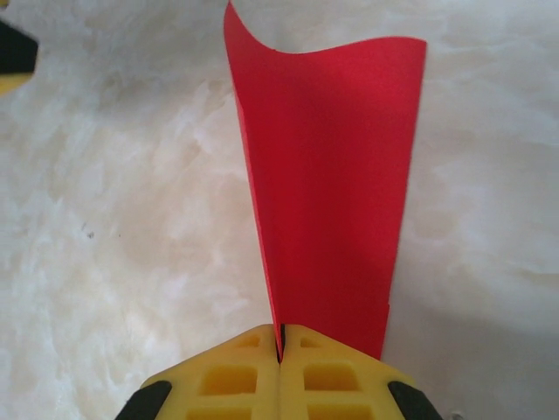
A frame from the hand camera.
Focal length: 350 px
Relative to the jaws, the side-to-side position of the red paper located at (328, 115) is 1.8 cm to the right.
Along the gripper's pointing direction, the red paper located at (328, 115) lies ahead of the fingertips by 6.3 cm.
